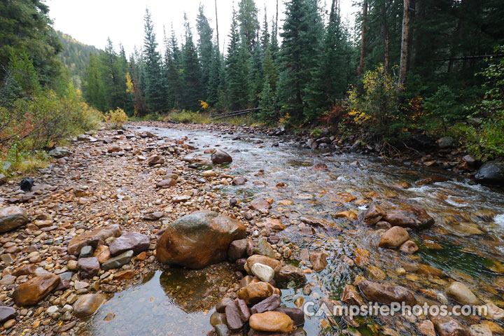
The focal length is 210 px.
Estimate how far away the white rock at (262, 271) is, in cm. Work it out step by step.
Edges: (251, 266), (273, 278)
True span ≈ 30.6 cm
Apparent span = sqrt((273 - 251)^2 + (278 - 266)^2) = 25 px
Depth = focal length * true span / apparent span = 210 * 30.6 / 25 = 257.0 cm
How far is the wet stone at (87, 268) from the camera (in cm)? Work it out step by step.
Edges: (77, 266), (100, 266)
True span ≈ 28.6 cm
Apparent span = 100 - 77 = 23 px
Depth = focal length * true span / apparent span = 210 * 28.6 / 23 = 261.1 cm
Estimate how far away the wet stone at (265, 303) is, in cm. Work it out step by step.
Edges: (251, 313), (280, 296)
True span ≈ 34.2 cm
Apparent span = sqrt((280 - 251)^2 + (313 - 296)^2) = 34 px
Depth = focal length * true span / apparent span = 210 * 34.2 / 34 = 211.2 cm
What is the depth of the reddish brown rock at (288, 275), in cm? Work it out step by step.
Edges: (274, 276), (306, 277)
True span ≈ 39.7 cm
Apparent span = sqrt((306 - 274)^2 + (277 - 276)^2) = 32 px
Depth = focal length * true span / apparent span = 210 * 39.7 / 32 = 260.5 cm
